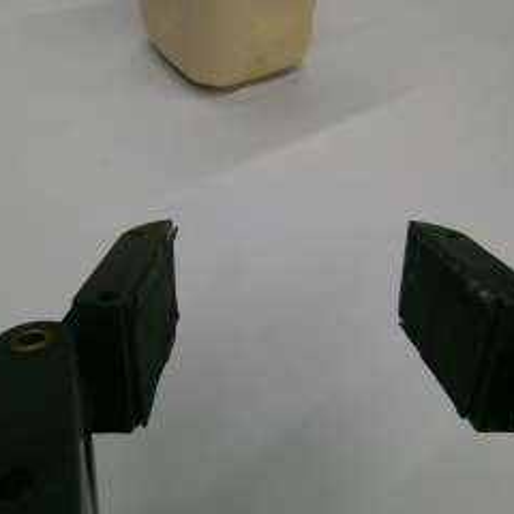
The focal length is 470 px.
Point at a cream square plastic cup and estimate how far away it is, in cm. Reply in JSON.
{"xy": [230, 39], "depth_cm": 23.1}
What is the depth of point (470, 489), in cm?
14.9
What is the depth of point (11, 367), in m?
0.07
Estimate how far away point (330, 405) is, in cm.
16.0
